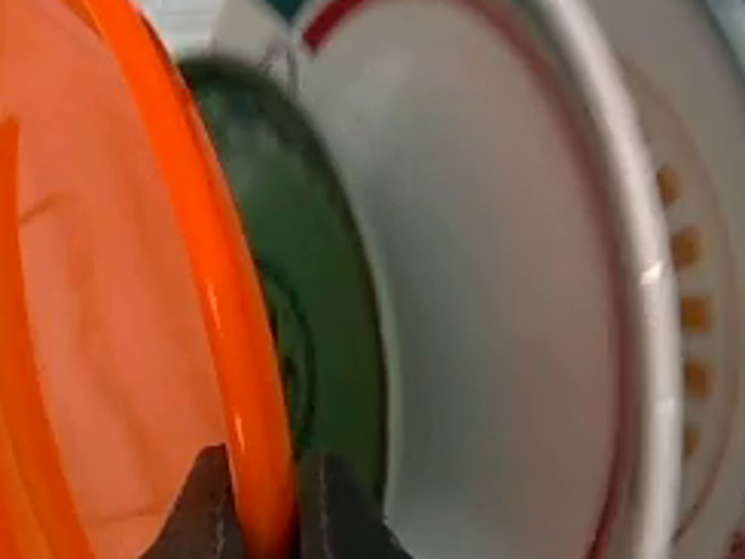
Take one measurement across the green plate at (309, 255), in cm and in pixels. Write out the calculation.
True size ≈ 9.9 cm
Opposite edges: (243, 61), (376, 500)
Apparent size = sqrt((376 - 243)^2 + (500 - 61)^2) = 459 px
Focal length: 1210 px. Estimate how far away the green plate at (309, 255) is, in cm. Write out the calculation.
Distance from the camera = focal length * true size / apparent size = 1210 * 9.9 / 459 = 26.1 cm
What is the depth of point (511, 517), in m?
0.23
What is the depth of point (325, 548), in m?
0.11
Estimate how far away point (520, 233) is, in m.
0.23
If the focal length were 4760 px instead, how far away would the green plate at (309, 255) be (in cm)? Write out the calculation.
Distance from the camera = focal length * true size / apparent size = 4760 * 9.9 / 459 = 102.7 cm
